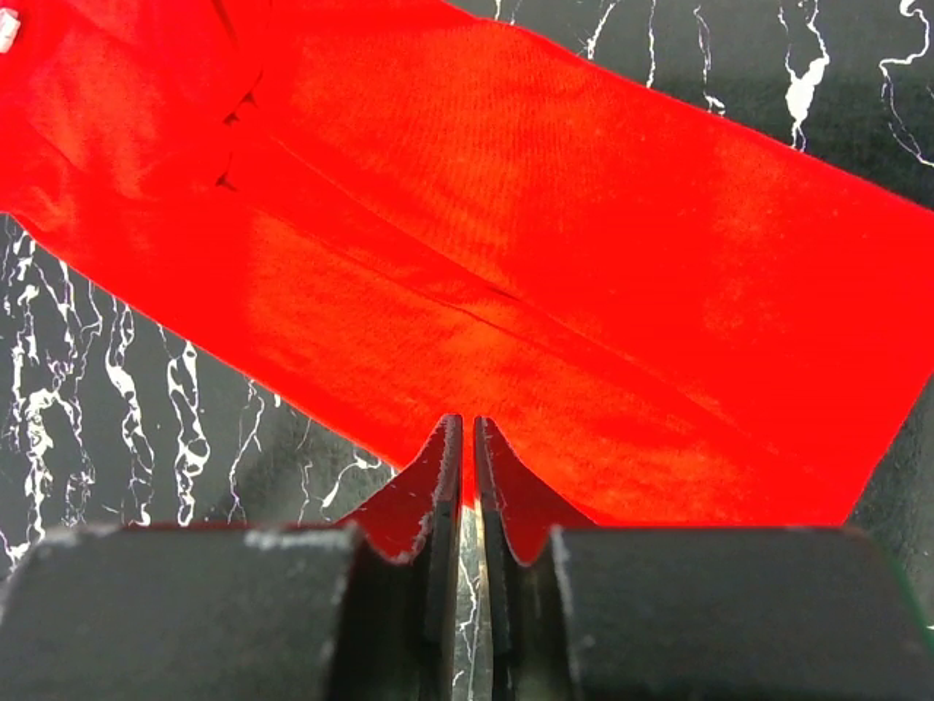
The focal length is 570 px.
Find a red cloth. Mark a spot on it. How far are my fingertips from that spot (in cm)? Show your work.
Where the fingertips would meet: at (466, 431), depth ≈ 14.9 cm
Red cloth: at (413, 215), depth ≈ 30.9 cm
Ahead = object depth - fingertip depth = 30.9 - 14.9 = 16.0 cm
Right of the fingertips ≈ -3.0 cm
Down from the fingertips ≈ -9.6 cm
Straight-line distance = √(ahead² + right² + down²) = √(16.0² + (-3.0)² + (-9.6)²) = 18.9 cm
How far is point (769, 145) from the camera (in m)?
0.259
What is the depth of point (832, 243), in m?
0.253
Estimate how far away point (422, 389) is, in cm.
31.5
